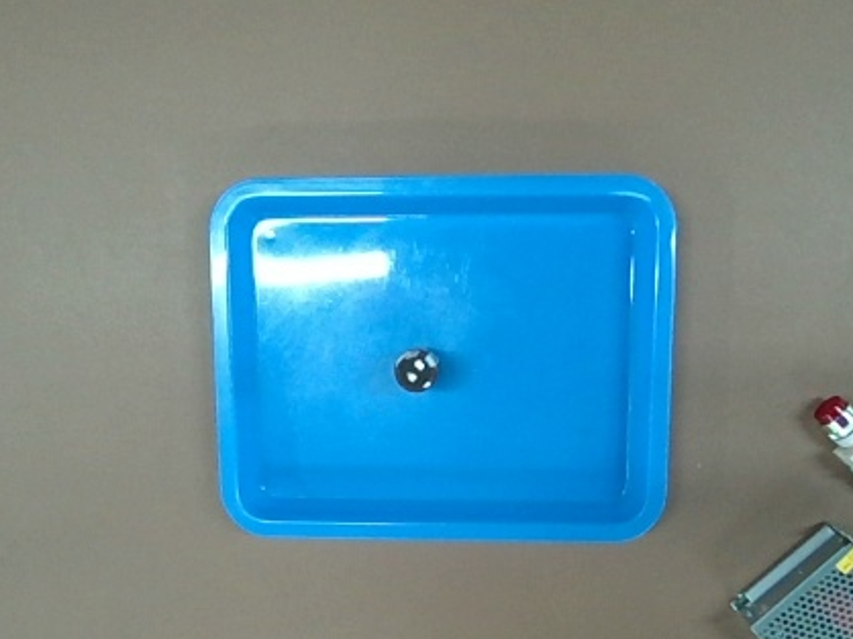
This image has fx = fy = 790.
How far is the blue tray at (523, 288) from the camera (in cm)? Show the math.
True span: about 33.3 cm
Opposite edges: (215, 358), (670, 358)
Span in pixels = 670 - 215 = 455 px
Depth = focal length * true span / span in pixels = 790 * 33.3 / 455 = 57.8 cm
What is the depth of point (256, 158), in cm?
59.1
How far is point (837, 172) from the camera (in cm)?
57.3
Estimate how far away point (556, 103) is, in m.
0.576
